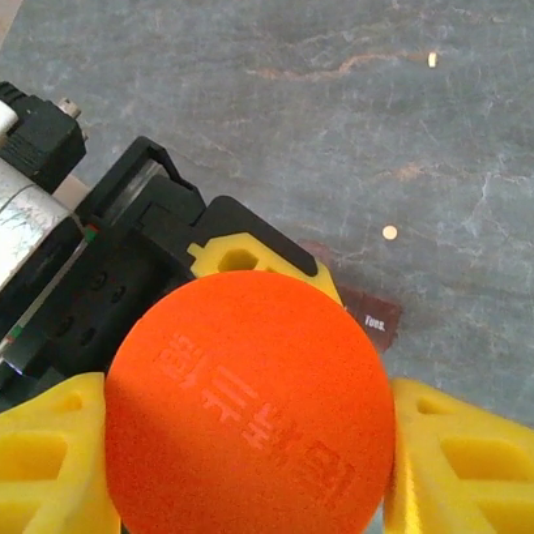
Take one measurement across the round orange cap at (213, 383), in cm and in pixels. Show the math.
Physical size: about 4.4 cm
Edges: (105, 383), (388, 383)
Size in pixels = 388 - 105 = 283 px
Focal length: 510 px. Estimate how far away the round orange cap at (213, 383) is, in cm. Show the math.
Depth = focal length * physical size / size in pixels = 510 * 4.4 / 283 = 7.9 cm
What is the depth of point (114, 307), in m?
0.168
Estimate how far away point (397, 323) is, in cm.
40.6
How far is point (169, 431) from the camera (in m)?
0.076
